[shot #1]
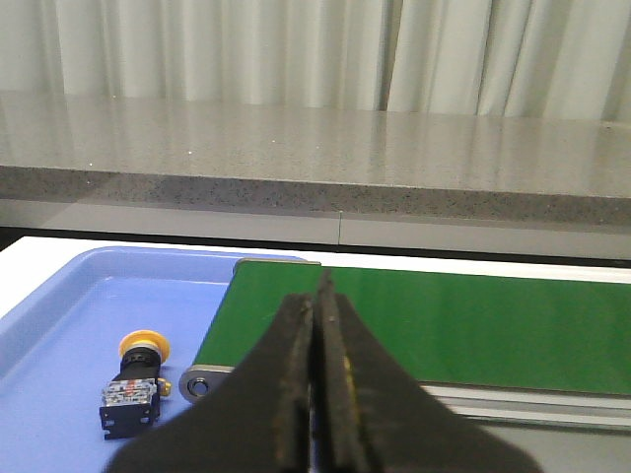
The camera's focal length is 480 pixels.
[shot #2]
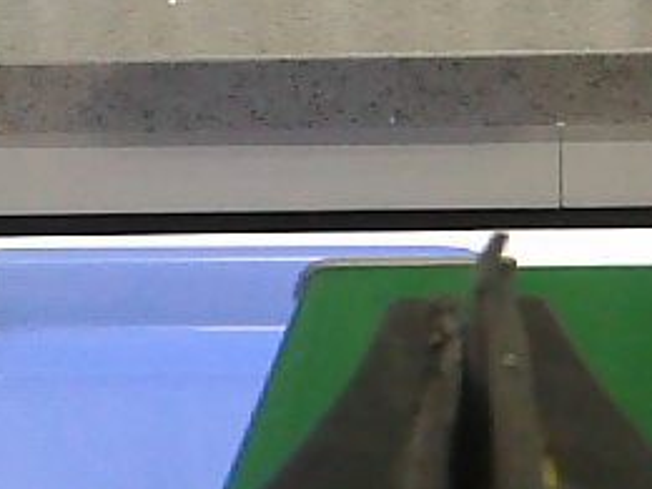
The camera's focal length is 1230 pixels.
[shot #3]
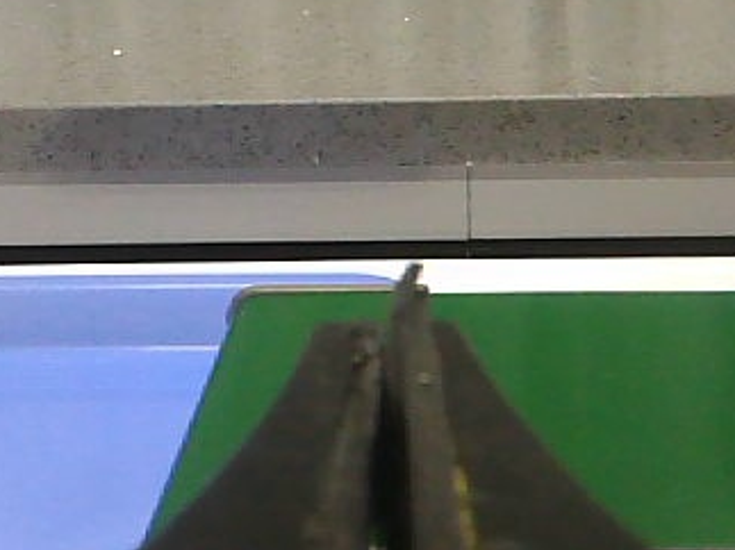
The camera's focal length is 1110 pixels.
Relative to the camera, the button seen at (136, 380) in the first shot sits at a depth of 14 inches.
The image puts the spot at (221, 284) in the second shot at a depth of 22 inches.
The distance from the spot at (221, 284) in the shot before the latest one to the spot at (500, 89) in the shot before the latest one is 7 inches.
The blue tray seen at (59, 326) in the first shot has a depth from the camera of 18 inches.
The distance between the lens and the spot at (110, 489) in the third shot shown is 18 inches.
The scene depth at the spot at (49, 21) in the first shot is 45 inches.
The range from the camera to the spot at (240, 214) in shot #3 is 25 inches.
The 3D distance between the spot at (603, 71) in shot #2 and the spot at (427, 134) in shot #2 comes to 4 inches.
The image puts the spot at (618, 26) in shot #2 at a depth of 24 inches.
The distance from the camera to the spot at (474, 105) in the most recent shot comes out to 23 inches.
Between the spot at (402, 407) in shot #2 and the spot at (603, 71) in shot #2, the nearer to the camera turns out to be the spot at (402, 407) in shot #2.
